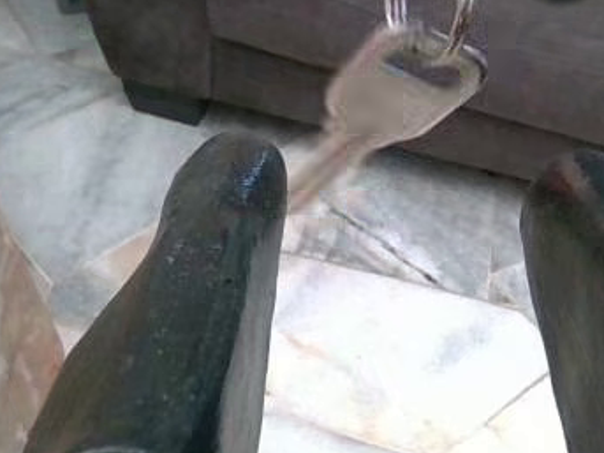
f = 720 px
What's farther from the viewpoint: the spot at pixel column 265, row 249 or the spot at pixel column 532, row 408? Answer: the spot at pixel column 532, row 408
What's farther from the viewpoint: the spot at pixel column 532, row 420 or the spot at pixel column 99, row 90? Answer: the spot at pixel column 99, row 90
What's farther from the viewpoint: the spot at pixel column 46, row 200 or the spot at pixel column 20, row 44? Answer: the spot at pixel column 20, row 44
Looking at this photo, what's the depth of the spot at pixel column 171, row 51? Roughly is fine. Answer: approx. 98 centimeters
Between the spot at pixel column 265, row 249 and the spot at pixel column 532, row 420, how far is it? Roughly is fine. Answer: approx. 86 centimeters
